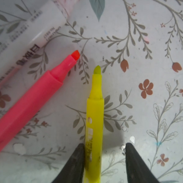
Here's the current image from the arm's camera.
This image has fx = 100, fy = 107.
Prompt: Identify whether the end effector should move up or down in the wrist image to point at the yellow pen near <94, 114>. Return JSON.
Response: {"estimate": "up"}

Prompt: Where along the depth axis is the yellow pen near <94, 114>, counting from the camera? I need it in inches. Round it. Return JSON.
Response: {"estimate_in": 3}

